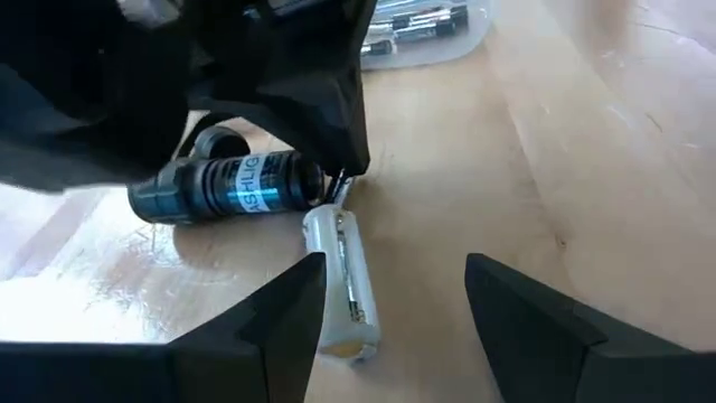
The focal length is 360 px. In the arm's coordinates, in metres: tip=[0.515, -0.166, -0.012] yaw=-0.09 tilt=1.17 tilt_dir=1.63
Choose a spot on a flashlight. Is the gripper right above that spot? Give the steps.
Flashlight: pixel (228, 186)
Going straight down, the gripper lands at: (403, 287)
Error right in the image ≈ -0.065 m
Error up in the image ≈ 0.047 m
Image right, in the arm's axes = (cos(yaw), sin(yaw)) = (cos(-0.09), sin(-0.09)) = (0.996, -0.090)
Image up, in the arm's axes = (-sin(yaw), cos(yaw)) = (0.090, 0.996)
Move = error right * image right + error up * image up = -0.065 * (0.996, -0.090) + 0.047 * (0.090, 0.996) = (-0.061, 0.053) m
New position = tip + move = (0.515, -0.166) + (-0.061, 0.053) = (0.454, -0.113) m
Length of the move = sqrt((-0.061)^2 + 0.053^2) = 0.081 m
Lined up (within 0.02 m)? 0.081 >= 0.02, so no
